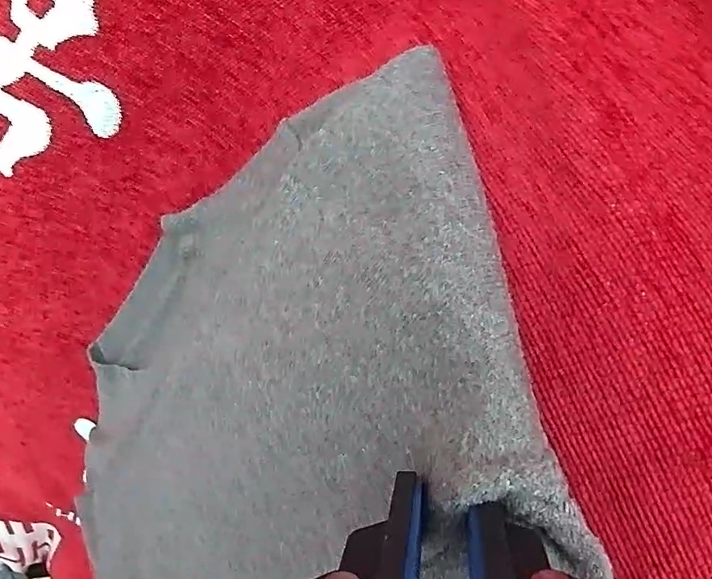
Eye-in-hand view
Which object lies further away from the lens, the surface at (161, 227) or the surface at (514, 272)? the surface at (161, 227)
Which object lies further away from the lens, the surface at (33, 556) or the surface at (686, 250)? the surface at (33, 556)
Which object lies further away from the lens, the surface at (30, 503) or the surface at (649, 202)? the surface at (30, 503)
